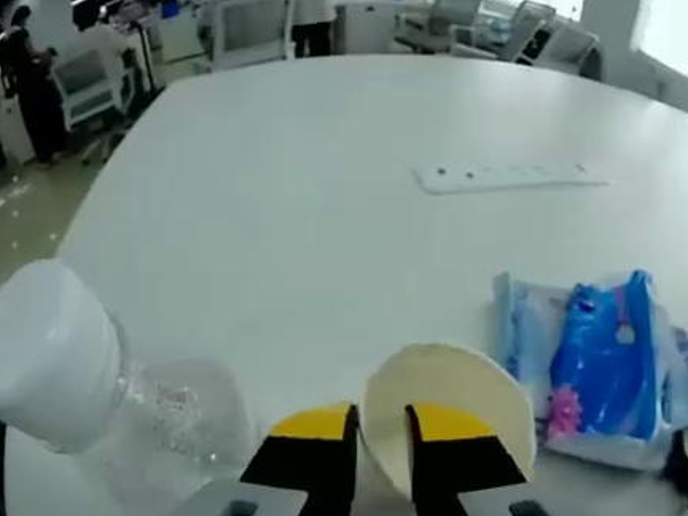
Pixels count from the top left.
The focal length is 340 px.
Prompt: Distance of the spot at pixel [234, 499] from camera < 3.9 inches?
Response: Yes.

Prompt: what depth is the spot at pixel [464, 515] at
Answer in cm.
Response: The spot at pixel [464, 515] sits about 4.8 centimetres away.

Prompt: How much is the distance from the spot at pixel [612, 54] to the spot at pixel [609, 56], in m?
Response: 0.035 metres or so.

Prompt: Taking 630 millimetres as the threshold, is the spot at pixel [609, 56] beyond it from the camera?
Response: Yes.

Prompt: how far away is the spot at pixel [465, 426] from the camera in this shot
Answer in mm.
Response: Roughly 83 millimetres from the viewpoint.

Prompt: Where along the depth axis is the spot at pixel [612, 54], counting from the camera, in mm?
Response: Estimated at 1486 millimetres.

